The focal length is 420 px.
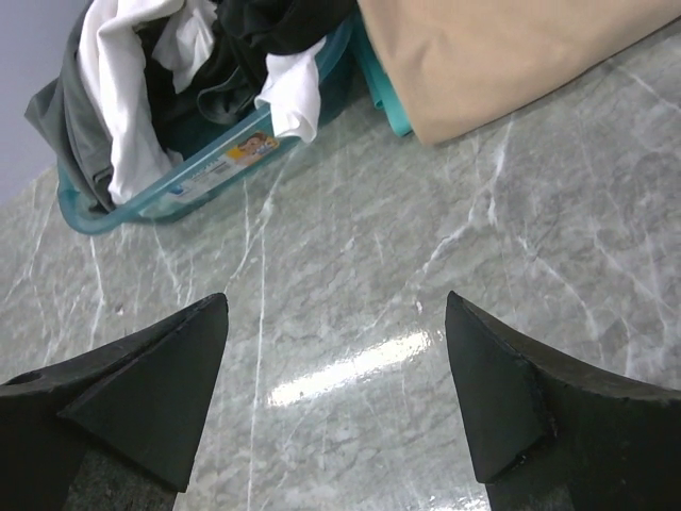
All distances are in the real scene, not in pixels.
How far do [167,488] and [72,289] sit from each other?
547mm

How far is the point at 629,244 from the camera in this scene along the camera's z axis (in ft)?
0.902

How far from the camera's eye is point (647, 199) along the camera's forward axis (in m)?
0.275

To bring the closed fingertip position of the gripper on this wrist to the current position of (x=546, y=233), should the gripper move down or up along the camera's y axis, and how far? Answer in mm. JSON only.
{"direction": "up", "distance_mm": 33}

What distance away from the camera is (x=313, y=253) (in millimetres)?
385

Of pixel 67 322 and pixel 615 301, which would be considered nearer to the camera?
pixel 615 301

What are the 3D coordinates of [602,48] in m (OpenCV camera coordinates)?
(0.178, -0.143, 0.289)

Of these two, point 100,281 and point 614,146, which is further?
point 100,281

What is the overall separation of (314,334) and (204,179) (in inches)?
7.19

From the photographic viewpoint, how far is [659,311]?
261 millimetres

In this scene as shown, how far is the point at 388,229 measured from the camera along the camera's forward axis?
0.356 m

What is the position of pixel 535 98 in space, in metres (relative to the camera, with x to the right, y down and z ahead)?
(0.143, -0.119, 0.318)

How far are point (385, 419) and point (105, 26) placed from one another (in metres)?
0.411

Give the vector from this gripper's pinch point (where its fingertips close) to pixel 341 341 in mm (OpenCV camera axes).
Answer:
(-1, 56, 206)

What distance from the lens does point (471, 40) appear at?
1.006 feet

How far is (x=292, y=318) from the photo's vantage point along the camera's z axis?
1.254 feet

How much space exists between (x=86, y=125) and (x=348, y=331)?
1.073 feet

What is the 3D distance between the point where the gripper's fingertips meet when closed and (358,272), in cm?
21.2

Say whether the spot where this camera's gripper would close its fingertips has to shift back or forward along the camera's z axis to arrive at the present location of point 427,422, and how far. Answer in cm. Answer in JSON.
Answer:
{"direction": "forward", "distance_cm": 16.1}

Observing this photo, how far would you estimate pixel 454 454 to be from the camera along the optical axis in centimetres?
29.7

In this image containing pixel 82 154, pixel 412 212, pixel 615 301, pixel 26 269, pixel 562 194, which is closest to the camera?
pixel 615 301

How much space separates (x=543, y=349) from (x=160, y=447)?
3.60 inches

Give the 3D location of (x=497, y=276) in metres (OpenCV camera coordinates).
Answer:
(0.110, 0.017, 0.309)

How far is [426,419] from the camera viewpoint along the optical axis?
0.311m

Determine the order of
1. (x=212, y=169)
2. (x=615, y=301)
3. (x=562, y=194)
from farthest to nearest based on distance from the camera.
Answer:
(x=212, y=169) → (x=562, y=194) → (x=615, y=301)

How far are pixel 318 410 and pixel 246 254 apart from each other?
167 mm

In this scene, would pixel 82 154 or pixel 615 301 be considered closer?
pixel 615 301
